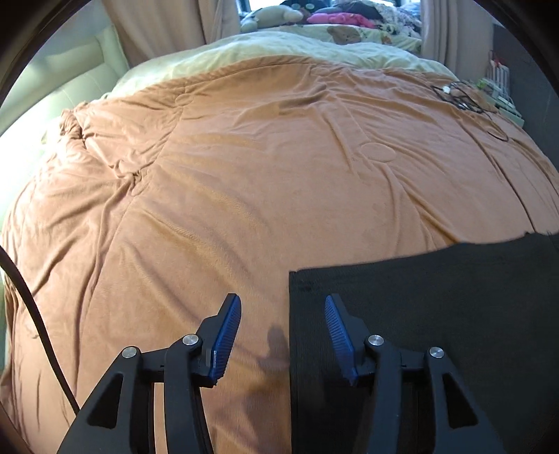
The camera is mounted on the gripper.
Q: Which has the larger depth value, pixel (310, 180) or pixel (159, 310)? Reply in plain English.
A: Pixel (310, 180) is more distant.
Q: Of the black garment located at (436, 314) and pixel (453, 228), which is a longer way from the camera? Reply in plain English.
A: Pixel (453, 228) is further away.
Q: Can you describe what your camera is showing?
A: A bed with a wrinkled peach-orange cover has a black piece of fabric lying on it, with two dark gripper fingers in the foreground and a pile of soft items at the far end.
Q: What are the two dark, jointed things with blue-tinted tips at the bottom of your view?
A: Gripper fingers
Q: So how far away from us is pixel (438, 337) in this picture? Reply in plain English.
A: 11.1cm or so.
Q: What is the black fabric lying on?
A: The black fabric is lying on the peach-orange bed cover.
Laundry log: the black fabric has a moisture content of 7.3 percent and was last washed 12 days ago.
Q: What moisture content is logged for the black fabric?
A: The black fabric's logged moisture content is 7.3 percent.
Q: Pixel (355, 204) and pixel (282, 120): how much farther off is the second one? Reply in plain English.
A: Pixel (282, 120) is farther by 12.1cm.
